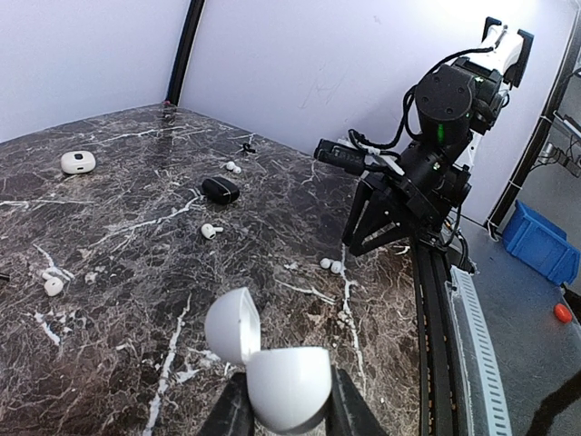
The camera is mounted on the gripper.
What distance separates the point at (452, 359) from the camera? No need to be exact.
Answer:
30cm
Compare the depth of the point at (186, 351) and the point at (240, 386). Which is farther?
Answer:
the point at (186, 351)
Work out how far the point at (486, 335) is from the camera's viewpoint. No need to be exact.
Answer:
35cm
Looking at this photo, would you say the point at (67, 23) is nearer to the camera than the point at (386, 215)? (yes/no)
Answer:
no
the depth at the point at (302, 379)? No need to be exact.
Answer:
7cm
